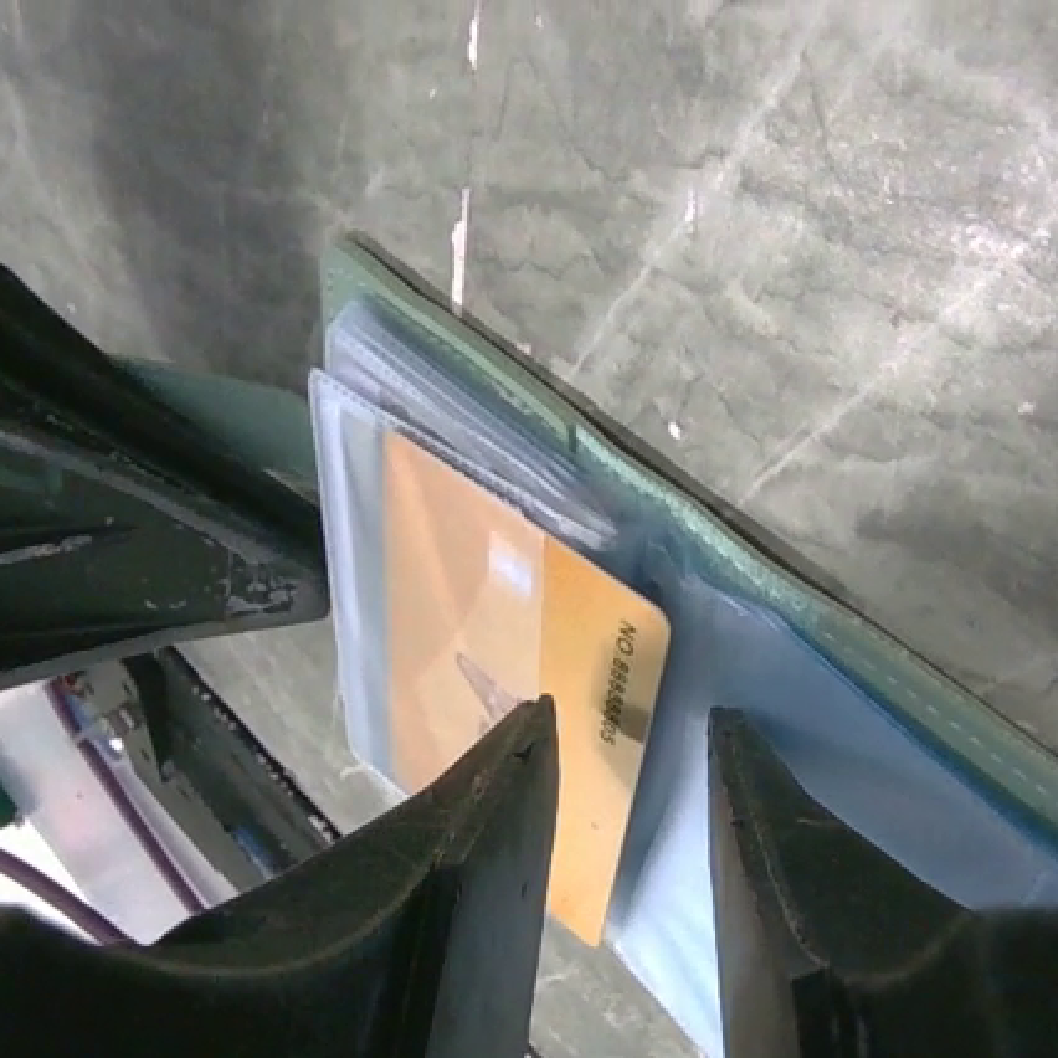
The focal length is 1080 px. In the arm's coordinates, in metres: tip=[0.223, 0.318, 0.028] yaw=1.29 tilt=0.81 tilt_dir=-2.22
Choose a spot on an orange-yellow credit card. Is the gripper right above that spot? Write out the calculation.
Orange-yellow credit card: pixel (515, 622)
Spot straight below the gripper: (641, 718)
Error right in the image ≈ -0.024 m
Error up in the image ≈ 0.006 m
Image right, in the arm's axes = (cos(yaw), sin(yaw)) = (cos(1.29), sin(1.29)) = (0.277, 0.961)
Image up, in the arm's axes = (-sin(yaw), cos(yaw)) = (-0.961, 0.277)
Move = error right × image right + error up × image up = -0.024 × (0.277, 0.961) + 0.006 × (-0.961, 0.277) = (-0.012, -0.021) m
Target = tip + move = (0.223, 0.318) + (-0.012, -0.021) = (0.211, 0.297) m
Length of the move = √((-0.012)² + (-0.021)²) = 0.024 m
Lined up (within 0.02 m)? 0.024 ≥ 0.02, so no
